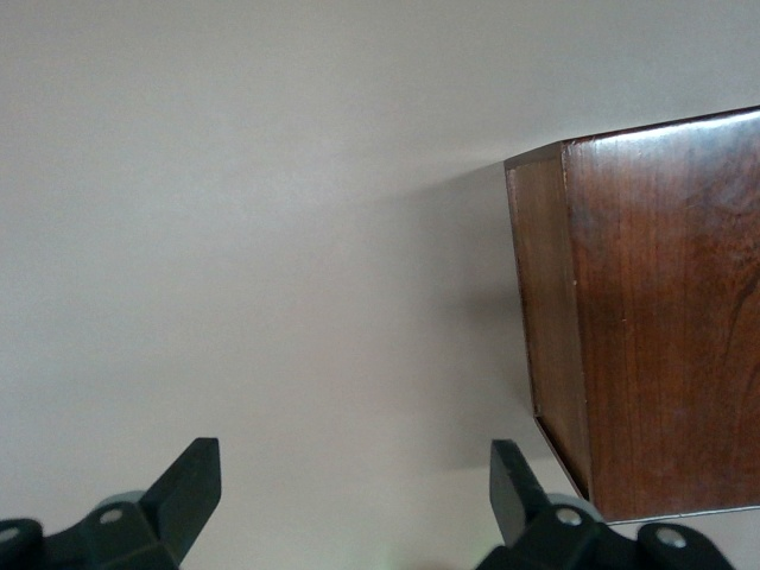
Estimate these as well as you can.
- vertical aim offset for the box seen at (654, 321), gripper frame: 17 mm up
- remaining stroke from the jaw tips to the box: 219 mm
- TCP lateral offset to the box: 235 mm to the right
